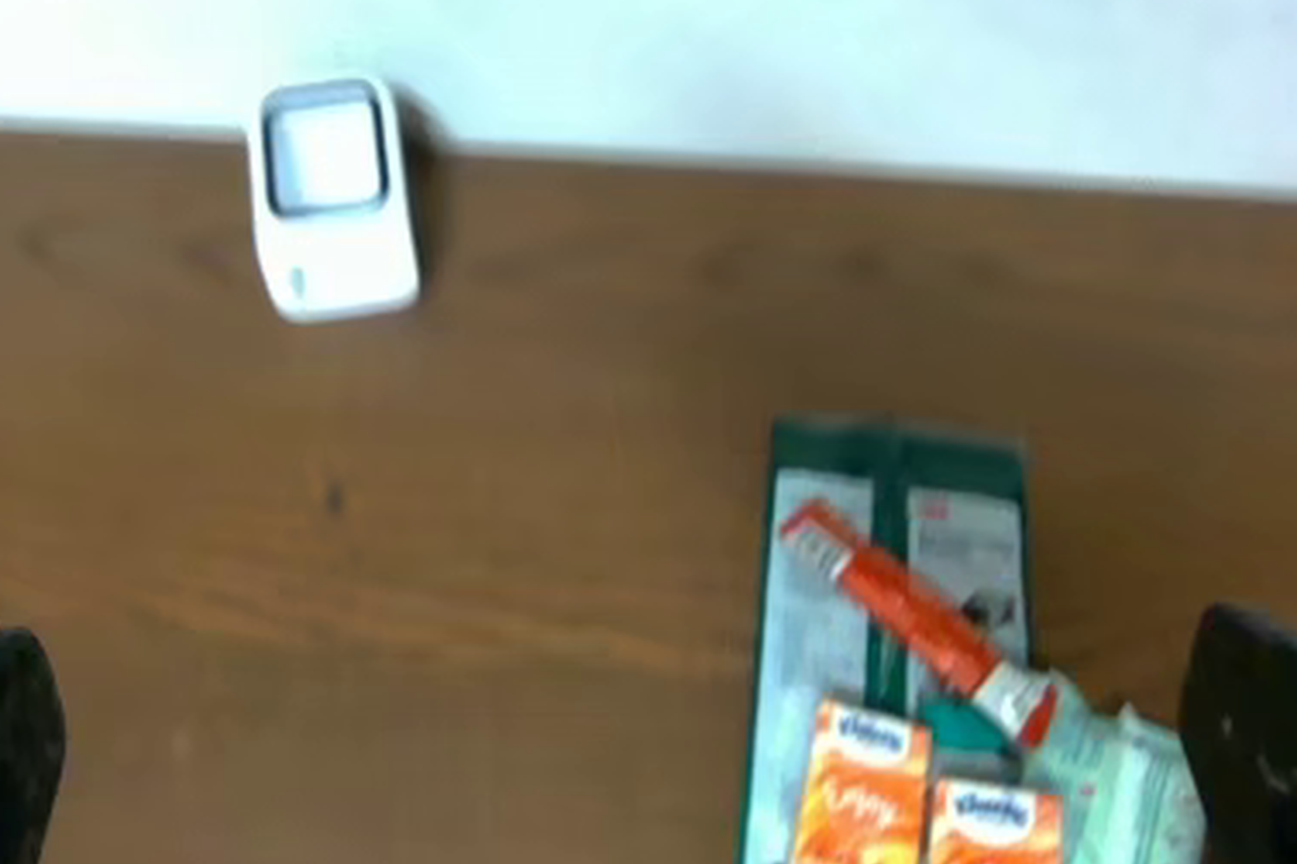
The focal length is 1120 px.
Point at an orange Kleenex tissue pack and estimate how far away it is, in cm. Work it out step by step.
Position in the image: (858, 834)
Edge pixels: (802, 793), (923, 816)
Apparent size = √((923 - 802)² + (816 - 793)²) = 123 px
Physical size ≈ 5.2 cm
Distance = focal length · physical size / apparent size = 1120 · 5.2 / 123 = 47.3 cm
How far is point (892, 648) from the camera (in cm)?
54.4
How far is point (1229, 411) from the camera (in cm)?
63.7
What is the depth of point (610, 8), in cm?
66.2
